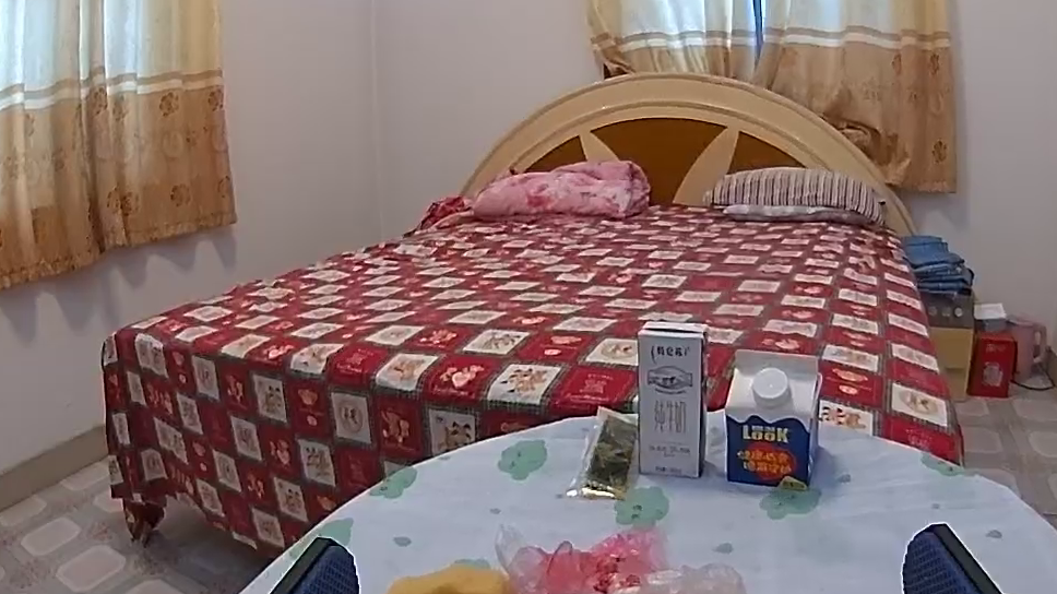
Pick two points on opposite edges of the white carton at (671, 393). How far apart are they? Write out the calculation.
Real size ≈ 13.7 cm
Edge pixels: (671, 321), (671, 476)
Size in the image = 476 − 321 = 155 px
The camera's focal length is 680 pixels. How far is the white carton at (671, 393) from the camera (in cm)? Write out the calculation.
Depth = focal length × real size ÷ size in the image = 680 × 13.7 ÷ 155 = 60.1 cm
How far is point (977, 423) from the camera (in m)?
2.022
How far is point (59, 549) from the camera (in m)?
1.306
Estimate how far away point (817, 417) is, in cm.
54.3
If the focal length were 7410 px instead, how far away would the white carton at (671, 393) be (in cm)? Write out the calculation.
Depth = focal length × real size ÷ size in the image = 7410 × 13.7 ÷ 155 = 654.9 cm
